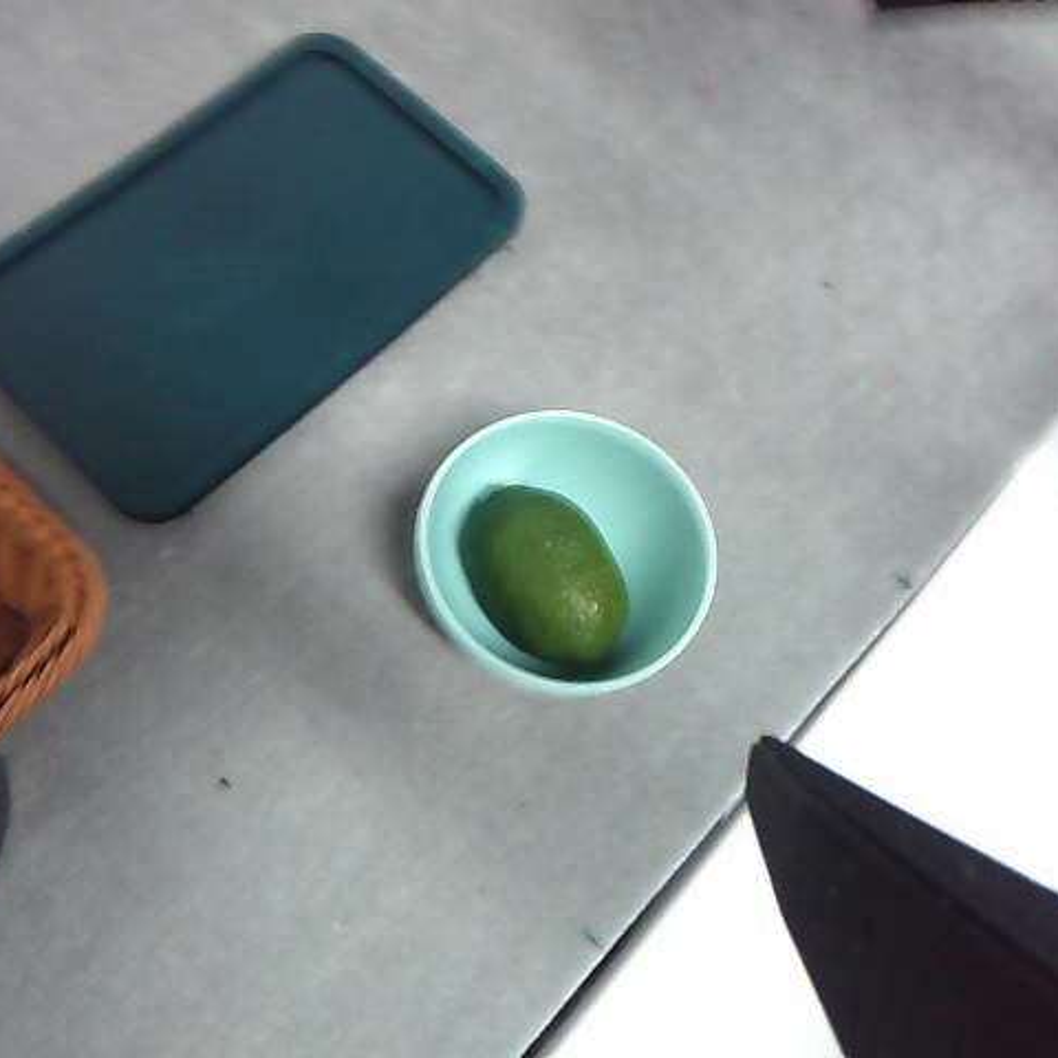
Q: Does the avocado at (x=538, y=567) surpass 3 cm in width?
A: yes
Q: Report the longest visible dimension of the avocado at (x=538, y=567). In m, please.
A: ~0.082 m
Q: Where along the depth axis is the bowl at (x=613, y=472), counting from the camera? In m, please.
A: ~0.438 m
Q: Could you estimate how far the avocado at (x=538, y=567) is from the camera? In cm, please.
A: ~40.3 cm
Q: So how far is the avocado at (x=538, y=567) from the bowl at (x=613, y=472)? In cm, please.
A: ~6.6 cm
